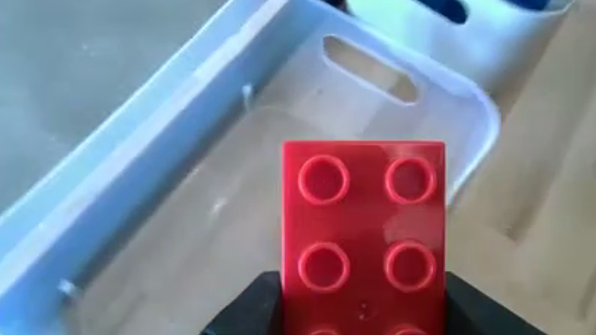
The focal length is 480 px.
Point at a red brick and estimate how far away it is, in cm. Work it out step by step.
Location: (365, 300)
Opposite edges: (282, 304), (444, 304)
Apparent size = 444 - 282 = 162 px
Actual size ~ 3.1 cm
Depth = focal length * actual size / apparent size = 480 * 3.1 / 162 = 9.2 cm
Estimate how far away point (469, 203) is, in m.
0.282
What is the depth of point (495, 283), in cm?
26.3
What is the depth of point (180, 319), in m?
0.241
